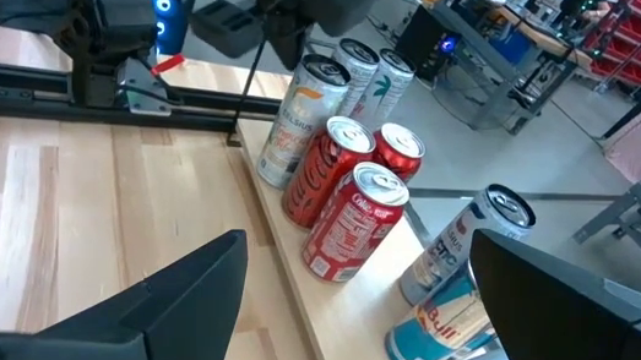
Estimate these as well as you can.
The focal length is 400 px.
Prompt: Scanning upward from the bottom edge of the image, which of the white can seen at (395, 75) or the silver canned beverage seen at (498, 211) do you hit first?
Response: The silver canned beverage.

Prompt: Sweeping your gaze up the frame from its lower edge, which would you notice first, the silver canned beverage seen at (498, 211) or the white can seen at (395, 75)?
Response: The silver canned beverage.

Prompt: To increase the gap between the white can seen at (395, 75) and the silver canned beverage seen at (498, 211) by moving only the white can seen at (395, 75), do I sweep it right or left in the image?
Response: Left.

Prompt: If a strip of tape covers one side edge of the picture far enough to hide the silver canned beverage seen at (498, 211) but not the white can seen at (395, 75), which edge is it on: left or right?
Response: Right.

